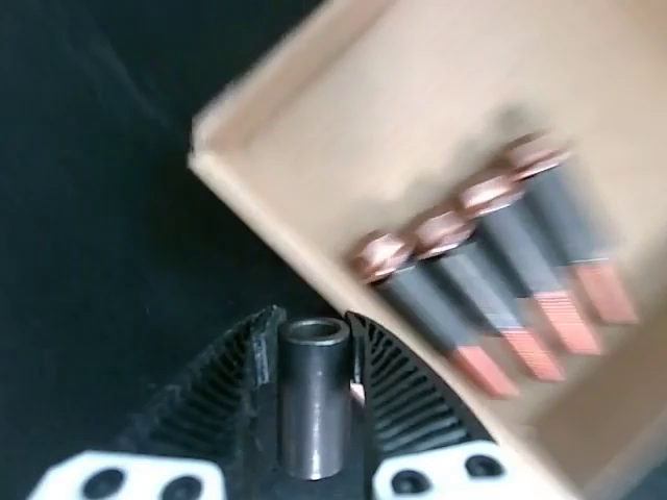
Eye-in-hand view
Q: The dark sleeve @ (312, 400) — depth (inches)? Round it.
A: 5 in
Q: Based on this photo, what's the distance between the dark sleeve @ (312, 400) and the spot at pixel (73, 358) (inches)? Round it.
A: 4 in
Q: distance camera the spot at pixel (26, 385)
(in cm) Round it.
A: 17 cm
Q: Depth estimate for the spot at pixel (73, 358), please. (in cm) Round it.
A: 17 cm
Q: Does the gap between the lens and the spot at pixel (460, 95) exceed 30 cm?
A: no
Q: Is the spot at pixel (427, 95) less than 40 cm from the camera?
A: yes
